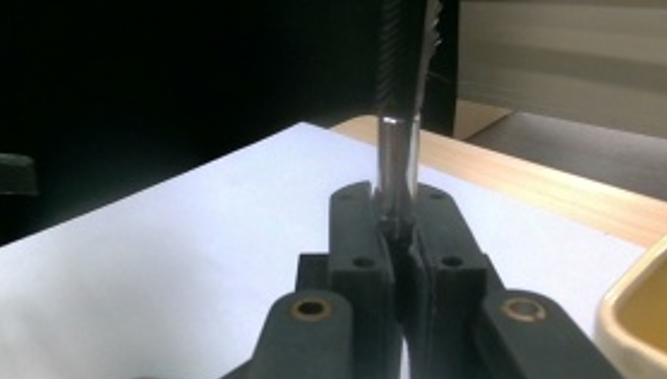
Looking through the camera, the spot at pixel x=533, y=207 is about 16.6 inches away.
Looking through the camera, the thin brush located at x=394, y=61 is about 3.1 inches away.
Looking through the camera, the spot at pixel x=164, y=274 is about 16.6 inches away.
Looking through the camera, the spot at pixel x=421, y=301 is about 3.2 inches away.
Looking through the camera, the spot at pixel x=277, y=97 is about 55.5 inches away.
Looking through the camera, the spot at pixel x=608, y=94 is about 55.7 inches away.
